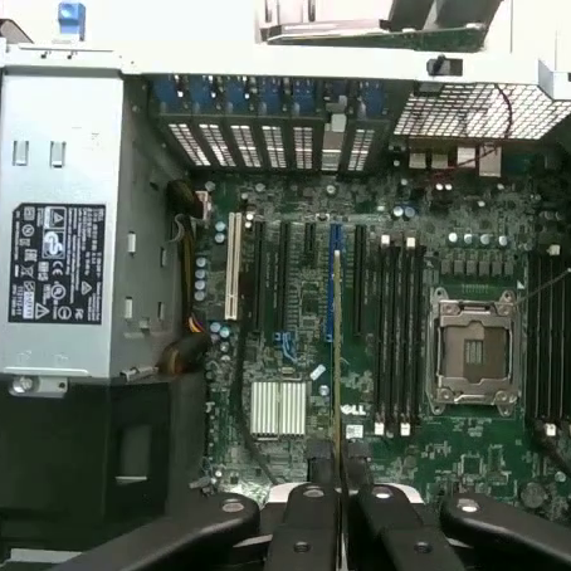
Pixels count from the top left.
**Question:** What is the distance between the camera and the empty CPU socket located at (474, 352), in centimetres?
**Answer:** 40.3

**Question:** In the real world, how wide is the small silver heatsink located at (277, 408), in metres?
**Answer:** 0.044

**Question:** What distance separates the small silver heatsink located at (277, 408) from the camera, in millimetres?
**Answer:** 397

